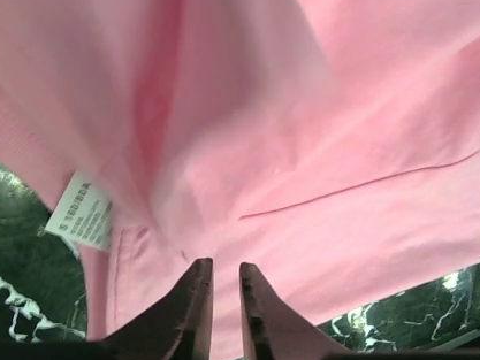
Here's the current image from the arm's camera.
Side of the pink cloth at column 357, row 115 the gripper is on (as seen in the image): left
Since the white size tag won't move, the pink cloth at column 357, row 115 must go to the left in the image to meet it.
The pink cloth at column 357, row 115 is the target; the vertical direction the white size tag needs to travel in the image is up.
